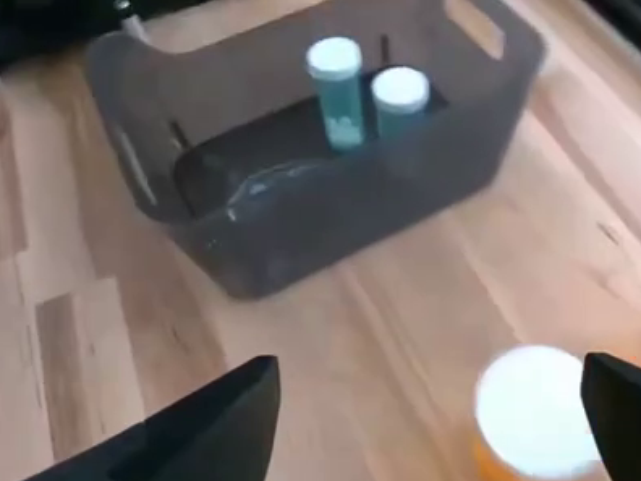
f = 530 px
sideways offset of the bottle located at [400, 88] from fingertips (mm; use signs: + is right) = -6
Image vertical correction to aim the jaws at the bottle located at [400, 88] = up
